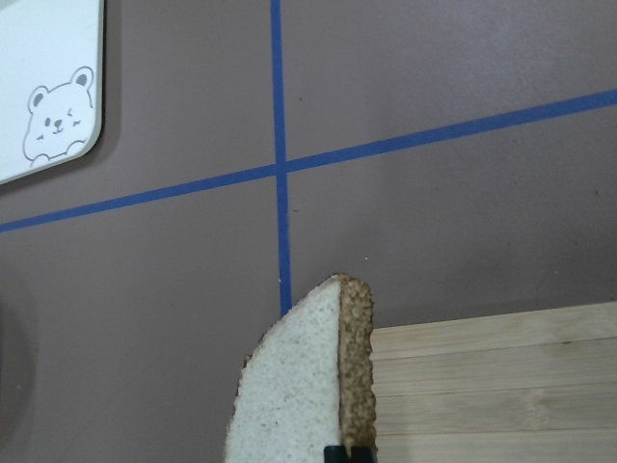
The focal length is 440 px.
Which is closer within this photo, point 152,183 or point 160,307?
point 160,307

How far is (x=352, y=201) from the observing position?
35.9 cm

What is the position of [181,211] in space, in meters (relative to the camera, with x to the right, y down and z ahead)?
(-0.123, -0.018, 0.432)

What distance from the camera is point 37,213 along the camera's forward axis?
0.522 m

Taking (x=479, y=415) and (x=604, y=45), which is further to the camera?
(x=604, y=45)

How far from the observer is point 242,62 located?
0.437m

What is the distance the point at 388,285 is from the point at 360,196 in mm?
75

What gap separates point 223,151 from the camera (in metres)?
0.425

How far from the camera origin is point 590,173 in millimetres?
290

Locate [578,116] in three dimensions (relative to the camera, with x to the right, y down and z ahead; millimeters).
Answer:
(183, -77, 300)

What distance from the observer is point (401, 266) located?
0.331 m

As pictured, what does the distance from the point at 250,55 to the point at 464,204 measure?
25.5 cm

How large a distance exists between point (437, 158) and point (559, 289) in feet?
0.404

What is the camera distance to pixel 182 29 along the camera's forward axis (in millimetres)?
482

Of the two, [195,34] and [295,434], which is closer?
[295,434]

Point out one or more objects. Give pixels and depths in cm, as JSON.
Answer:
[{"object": "slice", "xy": [309, 385], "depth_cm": 13.5}]

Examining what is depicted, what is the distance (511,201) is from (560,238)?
3.9 centimetres

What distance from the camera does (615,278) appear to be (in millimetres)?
276
